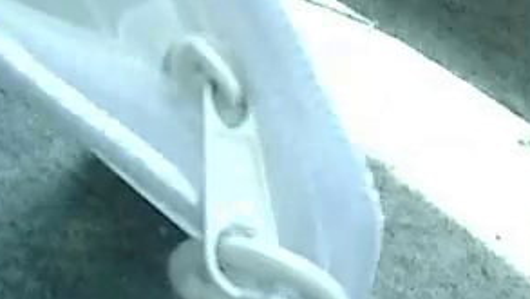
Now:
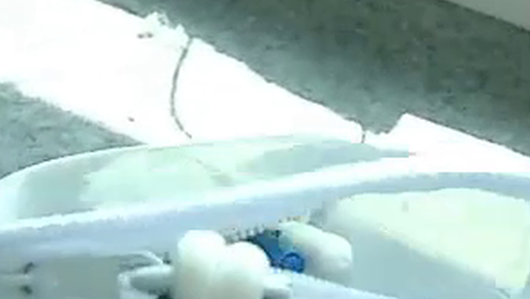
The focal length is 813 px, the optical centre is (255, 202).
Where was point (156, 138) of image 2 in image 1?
[523, 267]
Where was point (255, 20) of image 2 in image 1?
out of view
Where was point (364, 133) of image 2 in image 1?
out of view
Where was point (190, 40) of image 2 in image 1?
out of view
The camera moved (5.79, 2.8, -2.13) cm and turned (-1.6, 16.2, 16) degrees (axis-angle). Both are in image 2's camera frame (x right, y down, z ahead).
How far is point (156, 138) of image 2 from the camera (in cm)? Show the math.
Same point in image 1: (523, 267)
Lens distortion: small
Corrected for the turn = (523, 267) rotated by (1.6, -16.2, -16) degrees = (291, 200)
Parallax in x = 291 - 156 = 135 px
Pixels from centre = 291 - 255 = 36 px
Depth = (focal length * move right - pixels from centre * move ahead) / parallax = (813 * 5.79 - 36 * (-2.13)) / 135 = (4707.27 - (-76.68)) / 135 = 4783.95 / 135 = 35.4 cm
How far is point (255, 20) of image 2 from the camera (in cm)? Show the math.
Same point in image 1: out of view, so can't triangulate
Depth by eye ≈ 43.3 cm
